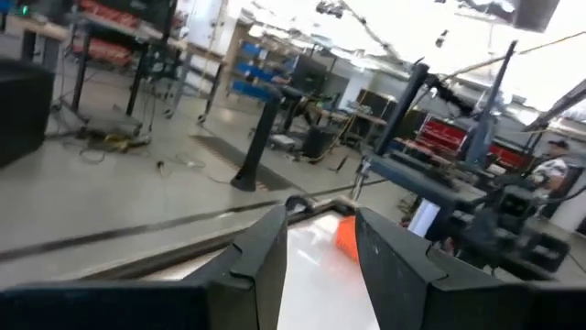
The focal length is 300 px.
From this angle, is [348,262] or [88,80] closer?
[348,262]

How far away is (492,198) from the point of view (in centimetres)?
59.7

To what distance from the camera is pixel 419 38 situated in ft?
14.478

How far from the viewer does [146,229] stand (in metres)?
1.836

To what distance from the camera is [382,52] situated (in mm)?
4956

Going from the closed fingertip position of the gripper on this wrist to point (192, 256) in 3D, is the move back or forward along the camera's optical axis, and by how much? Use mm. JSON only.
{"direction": "forward", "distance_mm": 336}

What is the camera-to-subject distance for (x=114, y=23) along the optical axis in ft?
8.944

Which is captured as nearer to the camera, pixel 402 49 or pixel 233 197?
pixel 233 197

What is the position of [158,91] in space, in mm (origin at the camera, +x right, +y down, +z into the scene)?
(-2208, -1242, 4766)

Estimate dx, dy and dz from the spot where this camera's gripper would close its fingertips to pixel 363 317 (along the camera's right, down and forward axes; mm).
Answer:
(97, 217, 358)

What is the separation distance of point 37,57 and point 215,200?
1779 millimetres

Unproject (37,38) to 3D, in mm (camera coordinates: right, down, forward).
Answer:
(-1973, -992, 2243)

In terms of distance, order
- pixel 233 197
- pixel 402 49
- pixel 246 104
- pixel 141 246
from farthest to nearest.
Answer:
pixel 246 104
pixel 402 49
pixel 233 197
pixel 141 246

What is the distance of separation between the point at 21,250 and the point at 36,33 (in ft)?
5.681

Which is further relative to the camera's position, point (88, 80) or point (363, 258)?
point (88, 80)

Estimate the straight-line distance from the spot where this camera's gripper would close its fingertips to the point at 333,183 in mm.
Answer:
4469

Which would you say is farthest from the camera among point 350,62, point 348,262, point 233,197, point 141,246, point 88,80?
point 350,62

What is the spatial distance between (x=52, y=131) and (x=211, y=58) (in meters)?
2.931

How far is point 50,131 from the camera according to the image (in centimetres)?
253.0

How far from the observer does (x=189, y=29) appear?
15.801 feet

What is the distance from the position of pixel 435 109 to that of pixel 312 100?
2082 mm

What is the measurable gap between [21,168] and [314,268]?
2.298 metres

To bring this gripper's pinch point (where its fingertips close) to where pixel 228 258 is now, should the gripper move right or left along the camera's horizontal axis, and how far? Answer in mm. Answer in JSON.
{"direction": "left", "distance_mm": 25}

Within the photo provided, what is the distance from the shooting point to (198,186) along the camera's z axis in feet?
8.838

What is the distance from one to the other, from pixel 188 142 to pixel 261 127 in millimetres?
1256

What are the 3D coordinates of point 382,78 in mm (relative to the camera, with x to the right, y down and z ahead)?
(1535, -1590, 5245)

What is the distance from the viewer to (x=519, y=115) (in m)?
4.479
